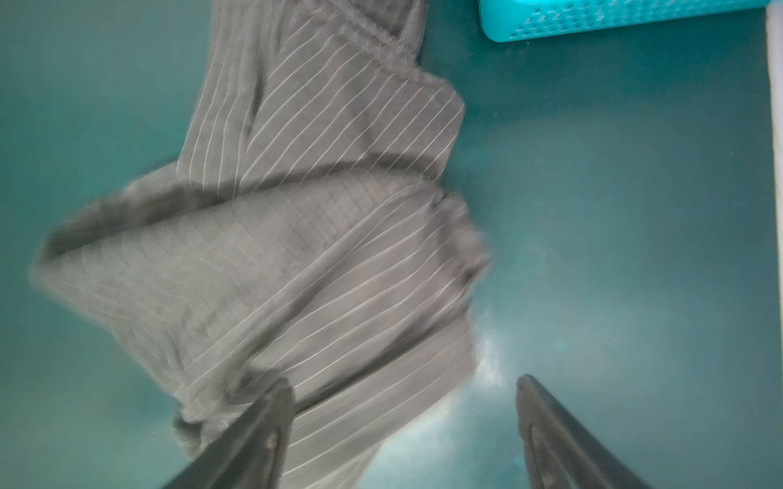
Prompt: If you covered the half of the photo that does show the part of the teal lattice basket at pixel x=512, y=19, which half would stay visible, right or left?
Response: left

Prompt: If only the right half of the picture were kept, would the part of the teal lattice basket at pixel x=512, y=19 be cropped out?
Response: no

